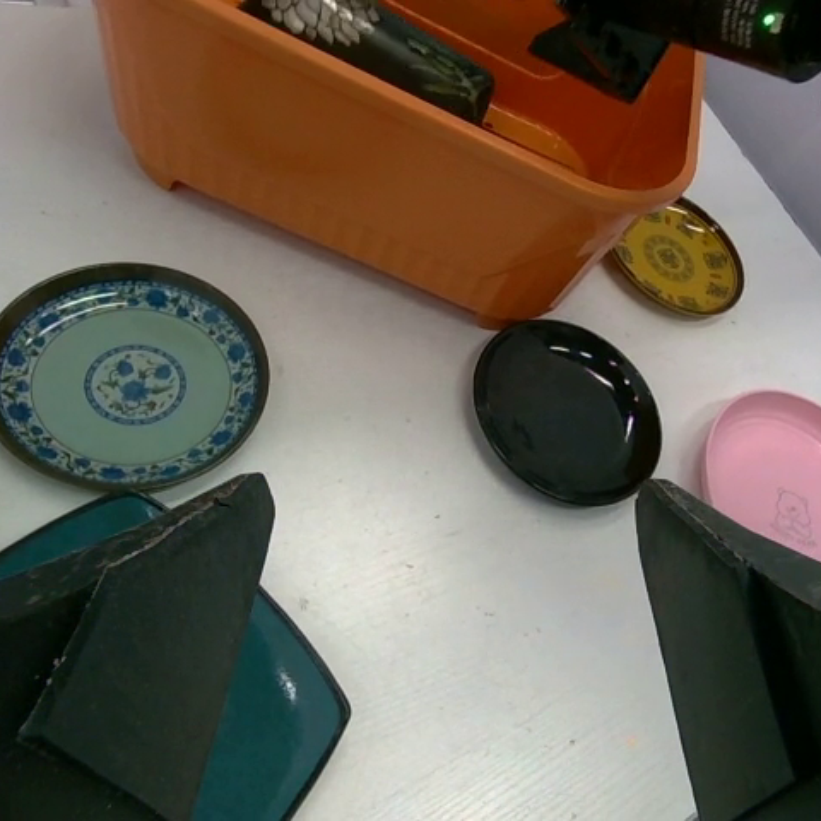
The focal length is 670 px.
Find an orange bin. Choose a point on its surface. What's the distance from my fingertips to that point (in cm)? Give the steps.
Where the fingertips would meet: at (450, 492), depth ≈ 14.9 cm
Orange bin: at (493, 214), depth ≈ 39.6 cm
Ahead = object depth - fingertip depth = 39.6 - 14.9 = 24.7 cm
Right of the fingertips ≈ 1.7 cm
Down from the fingertips ≈ -13.6 cm
Total distance = sqrt(ahead^2 + right^2 + down^2) = sqrt(24.7^2 + 1.7^2 + (-13.6)^2) = 28.2 cm
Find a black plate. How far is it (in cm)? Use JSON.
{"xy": [565, 409], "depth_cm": 49.4}
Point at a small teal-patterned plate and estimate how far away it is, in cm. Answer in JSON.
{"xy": [120, 377], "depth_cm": 38.9}
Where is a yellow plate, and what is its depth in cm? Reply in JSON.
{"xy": [676, 252], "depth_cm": 63.8}
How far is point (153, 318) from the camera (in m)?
0.41
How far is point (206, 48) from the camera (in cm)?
34.5
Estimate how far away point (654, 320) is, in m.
0.58
